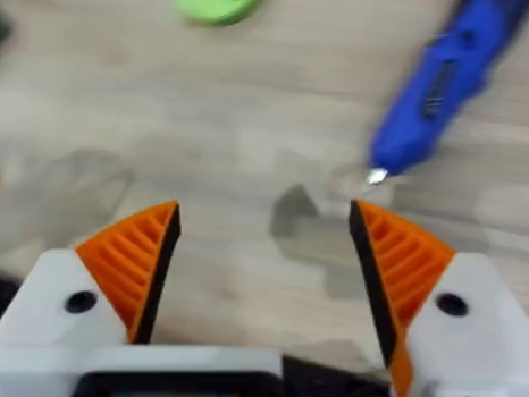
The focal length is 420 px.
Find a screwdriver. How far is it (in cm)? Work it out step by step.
Location: (451, 73)
Endpoints: (414, 66), (468, 99)
Apparent span = sqrt((468 - 414)**2 + (99 - 66)**2) = 63 px
Physical span ~ 4.9 cm
Distance from the camera = focal length * physical span / apparent span = 420 * 4.9 / 63 = 32.7 cm
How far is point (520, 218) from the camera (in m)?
0.35
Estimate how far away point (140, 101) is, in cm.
42.8
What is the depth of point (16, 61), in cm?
46.3
